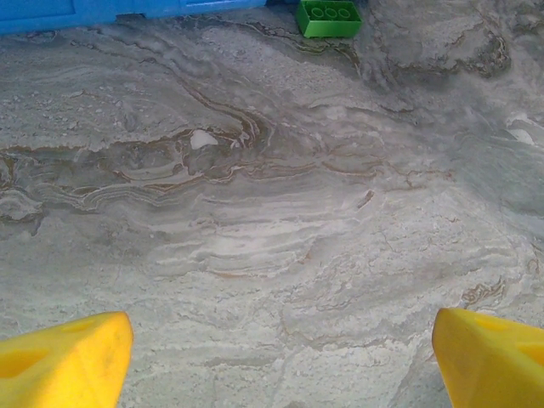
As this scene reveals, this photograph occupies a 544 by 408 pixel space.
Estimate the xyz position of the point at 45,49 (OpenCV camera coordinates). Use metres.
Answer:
(-0.189, -0.127, 0.270)

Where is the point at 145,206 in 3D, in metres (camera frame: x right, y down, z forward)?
(-0.094, 0.002, 0.241)

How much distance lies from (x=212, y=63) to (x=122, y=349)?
0.278m

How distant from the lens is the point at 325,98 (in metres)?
0.328

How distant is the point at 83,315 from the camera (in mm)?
204

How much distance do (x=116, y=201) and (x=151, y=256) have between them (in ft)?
0.157

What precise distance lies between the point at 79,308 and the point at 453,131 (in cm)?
37.6

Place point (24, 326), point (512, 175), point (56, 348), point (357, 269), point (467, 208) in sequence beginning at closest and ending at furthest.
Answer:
point (56, 348) < point (24, 326) < point (357, 269) < point (467, 208) < point (512, 175)

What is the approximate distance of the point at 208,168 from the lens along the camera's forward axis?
10.45 inches

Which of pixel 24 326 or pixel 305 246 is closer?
pixel 24 326

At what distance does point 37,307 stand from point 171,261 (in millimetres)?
82

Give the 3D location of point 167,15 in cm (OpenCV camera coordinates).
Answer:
(-10.0, -17.3, 30.3)

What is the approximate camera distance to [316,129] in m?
0.309

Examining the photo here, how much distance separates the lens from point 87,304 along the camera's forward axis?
207mm

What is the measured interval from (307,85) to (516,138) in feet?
0.832

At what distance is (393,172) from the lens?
1.024 ft

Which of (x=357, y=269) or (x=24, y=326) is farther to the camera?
(x=357, y=269)

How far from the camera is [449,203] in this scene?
0.315m

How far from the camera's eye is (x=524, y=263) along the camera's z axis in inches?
12.20

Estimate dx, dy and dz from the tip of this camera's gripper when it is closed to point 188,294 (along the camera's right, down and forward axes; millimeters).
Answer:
(-61, 26, 132)

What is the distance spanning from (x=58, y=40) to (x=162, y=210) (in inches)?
6.95

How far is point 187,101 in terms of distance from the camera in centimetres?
28.5

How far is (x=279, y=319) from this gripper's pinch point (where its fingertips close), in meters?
0.148

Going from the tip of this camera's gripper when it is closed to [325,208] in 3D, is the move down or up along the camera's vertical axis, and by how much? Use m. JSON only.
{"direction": "up", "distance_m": 0.032}

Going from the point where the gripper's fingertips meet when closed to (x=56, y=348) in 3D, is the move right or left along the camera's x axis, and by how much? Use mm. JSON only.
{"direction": "left", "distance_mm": 48}

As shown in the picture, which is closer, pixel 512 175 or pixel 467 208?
pixel 467 208

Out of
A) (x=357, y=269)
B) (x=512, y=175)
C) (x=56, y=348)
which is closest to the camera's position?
(x=56, y=348)
